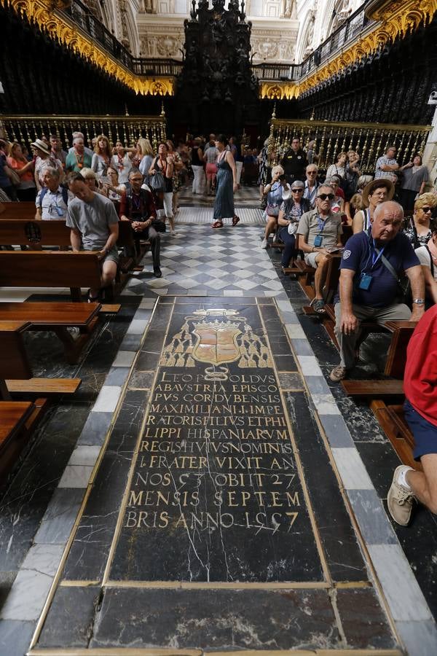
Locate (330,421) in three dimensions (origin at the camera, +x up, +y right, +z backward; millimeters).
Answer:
(-717, 857, -2539)

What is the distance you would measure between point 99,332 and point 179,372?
1.18m

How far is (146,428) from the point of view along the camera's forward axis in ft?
8.02

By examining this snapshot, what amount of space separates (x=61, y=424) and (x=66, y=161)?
6155 millimetres

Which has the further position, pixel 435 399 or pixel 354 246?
pixel 354 246

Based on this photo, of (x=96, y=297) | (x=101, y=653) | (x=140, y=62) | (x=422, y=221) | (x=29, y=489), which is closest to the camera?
(x=101, y=653)

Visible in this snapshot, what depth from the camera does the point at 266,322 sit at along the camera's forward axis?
3887 millimetres

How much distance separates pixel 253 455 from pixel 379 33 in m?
14.6

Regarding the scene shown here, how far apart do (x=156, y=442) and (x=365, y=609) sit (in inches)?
57.5

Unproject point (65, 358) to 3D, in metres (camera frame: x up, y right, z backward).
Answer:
(-0.29, -1.46, -3.17)

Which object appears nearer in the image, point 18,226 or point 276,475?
point 276,475

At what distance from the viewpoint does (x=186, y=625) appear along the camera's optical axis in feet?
4.76

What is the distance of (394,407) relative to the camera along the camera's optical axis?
2.40m

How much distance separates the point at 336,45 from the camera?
15555mm

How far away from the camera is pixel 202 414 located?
2.58m

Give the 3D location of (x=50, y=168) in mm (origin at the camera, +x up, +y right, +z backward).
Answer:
(2081, -2185, -4312)

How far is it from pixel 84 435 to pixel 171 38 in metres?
35.1

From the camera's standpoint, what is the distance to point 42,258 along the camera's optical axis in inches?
127

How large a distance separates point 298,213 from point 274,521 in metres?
4.41

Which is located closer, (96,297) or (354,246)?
(354,246)

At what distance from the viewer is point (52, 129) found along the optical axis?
1004cm

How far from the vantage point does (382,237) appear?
2.66 m

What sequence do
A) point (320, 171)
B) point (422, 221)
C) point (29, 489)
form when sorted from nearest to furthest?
1. point (29, 489)
2. point (422, 221)
3. point (320, 171)
